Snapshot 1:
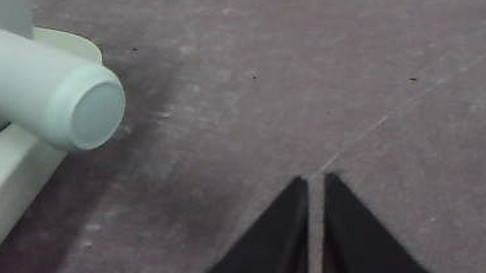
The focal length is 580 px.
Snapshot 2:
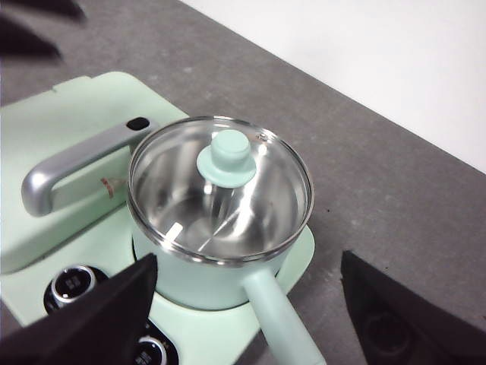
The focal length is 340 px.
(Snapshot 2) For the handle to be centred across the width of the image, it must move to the right.
